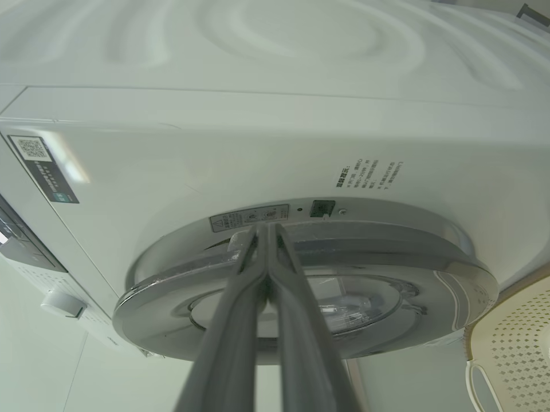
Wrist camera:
pixel column 146, row 118 vs pixel column 475, row 387 farther: pixel column 475, row 387
depth of pixel column 79, row 42: 22 cm
lens-to-pixel column 223, row 148 distance: 20 cm
nearer to lens (pixel column 10, row 88 / pixel column 164, row 60): pixel column 10, row 88
pixel column 79, row 42–pixel column 146, row 118 distance: 13 cm
pixel column 10, row 88 distance from pixel column 223, row 148: 15 cm
depth to pixel column 506, row 67: 36 cm
